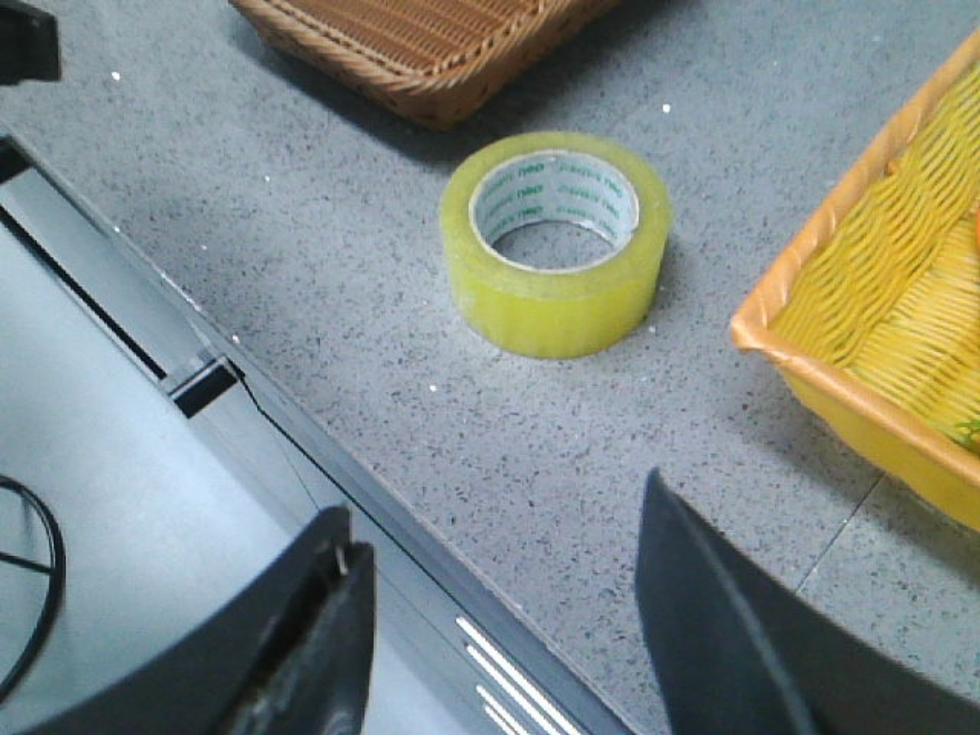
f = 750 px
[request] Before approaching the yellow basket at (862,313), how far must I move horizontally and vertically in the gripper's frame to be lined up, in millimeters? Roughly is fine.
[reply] 167 to the right, 35 down
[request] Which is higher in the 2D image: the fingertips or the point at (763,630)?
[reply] the fingertips
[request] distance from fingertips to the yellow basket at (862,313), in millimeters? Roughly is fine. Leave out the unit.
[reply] 288
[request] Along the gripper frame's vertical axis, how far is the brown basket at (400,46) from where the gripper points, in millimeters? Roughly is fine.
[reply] 83 up
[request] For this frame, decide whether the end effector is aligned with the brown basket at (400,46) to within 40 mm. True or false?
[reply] false
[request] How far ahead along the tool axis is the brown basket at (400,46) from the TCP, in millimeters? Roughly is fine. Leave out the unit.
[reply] 438
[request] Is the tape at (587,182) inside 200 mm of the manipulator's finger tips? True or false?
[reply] false
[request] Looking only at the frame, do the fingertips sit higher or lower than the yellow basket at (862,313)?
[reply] lower
